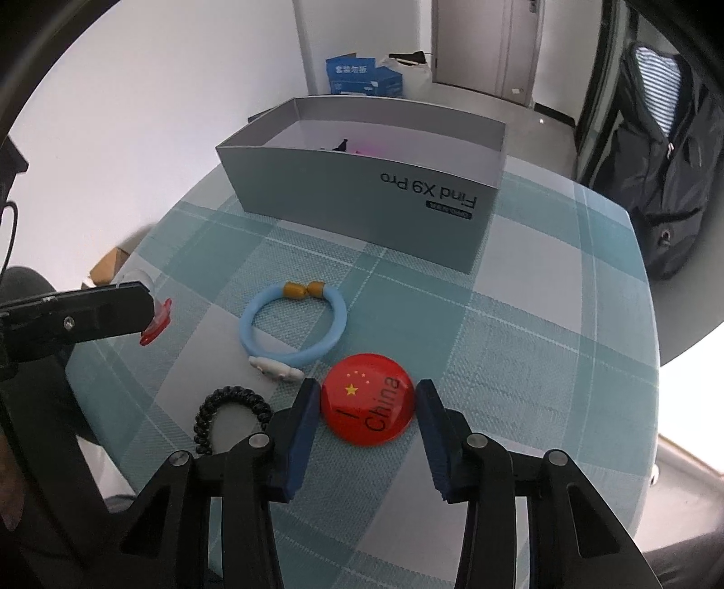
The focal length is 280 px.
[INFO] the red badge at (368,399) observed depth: 11.4 cm
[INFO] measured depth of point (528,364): 12.7 cm
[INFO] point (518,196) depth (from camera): 19.0 cm
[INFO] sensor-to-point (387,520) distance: 9.7 cm
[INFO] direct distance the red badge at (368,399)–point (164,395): 12.3 cm
